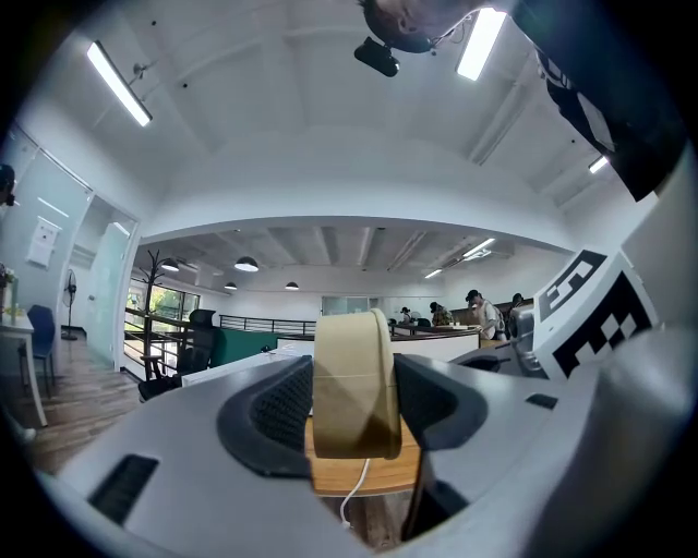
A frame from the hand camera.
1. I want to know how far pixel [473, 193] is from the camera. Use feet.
5.7 feet.
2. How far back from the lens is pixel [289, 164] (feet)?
5.8 feet.
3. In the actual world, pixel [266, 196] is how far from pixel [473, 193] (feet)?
8.5 feet.
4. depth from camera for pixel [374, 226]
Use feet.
5.7 feet.
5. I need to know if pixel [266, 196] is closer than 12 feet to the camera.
Yes.
